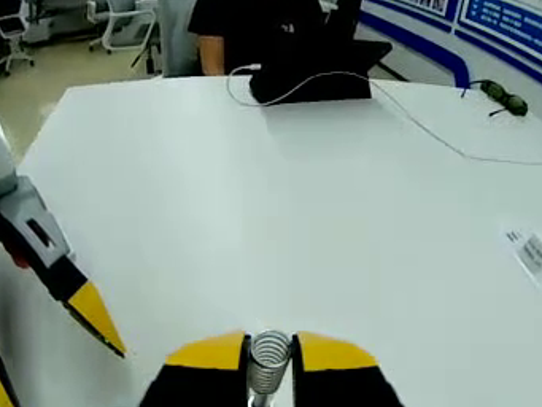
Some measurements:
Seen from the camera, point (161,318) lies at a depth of 9.2 inches.
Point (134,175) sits 14.0 inches from the camera.
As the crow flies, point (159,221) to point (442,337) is 10.8 inches.
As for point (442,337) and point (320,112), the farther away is point (320,112).
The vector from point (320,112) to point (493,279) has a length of 14.4 inches.
